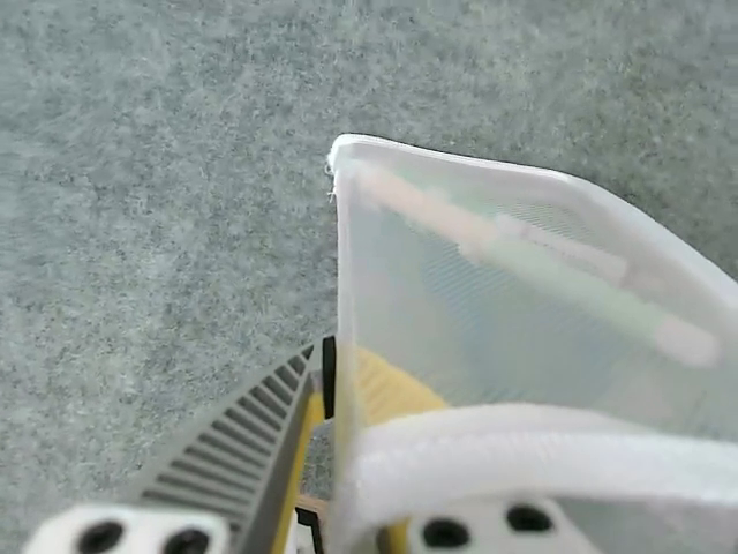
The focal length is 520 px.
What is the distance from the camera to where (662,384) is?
0.258 meters

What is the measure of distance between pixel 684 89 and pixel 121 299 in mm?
299

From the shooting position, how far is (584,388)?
259 mm

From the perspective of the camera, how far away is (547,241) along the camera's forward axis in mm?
256

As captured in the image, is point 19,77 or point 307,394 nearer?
point 307,394

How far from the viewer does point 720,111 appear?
273mm

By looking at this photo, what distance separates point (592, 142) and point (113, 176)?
234 mm

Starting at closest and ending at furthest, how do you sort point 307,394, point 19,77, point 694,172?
1. point 307,394
2. point 19,77
3. point 694,172

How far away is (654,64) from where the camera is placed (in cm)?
26.5

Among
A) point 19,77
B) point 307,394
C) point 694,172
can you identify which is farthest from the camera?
point 694,172

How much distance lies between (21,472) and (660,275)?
1.060 ft

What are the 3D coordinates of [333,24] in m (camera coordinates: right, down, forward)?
(-0.010, -0.114, 0.245)

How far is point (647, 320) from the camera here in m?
0.260

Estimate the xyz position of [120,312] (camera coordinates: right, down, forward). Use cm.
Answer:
(-11.1, 2.0, 24.9)

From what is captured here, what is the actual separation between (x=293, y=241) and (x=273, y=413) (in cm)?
16.0

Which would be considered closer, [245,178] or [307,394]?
[307,394]

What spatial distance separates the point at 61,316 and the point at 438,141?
19.7 centimetres

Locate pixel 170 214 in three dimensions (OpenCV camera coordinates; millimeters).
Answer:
(-88, -26, 247)

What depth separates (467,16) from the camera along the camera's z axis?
0.251 metres

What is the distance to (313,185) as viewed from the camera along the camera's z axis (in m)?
0.253

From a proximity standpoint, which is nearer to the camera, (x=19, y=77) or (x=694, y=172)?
(x=19, y=77)

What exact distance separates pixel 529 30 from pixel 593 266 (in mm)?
119

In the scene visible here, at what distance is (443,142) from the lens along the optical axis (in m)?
0.257
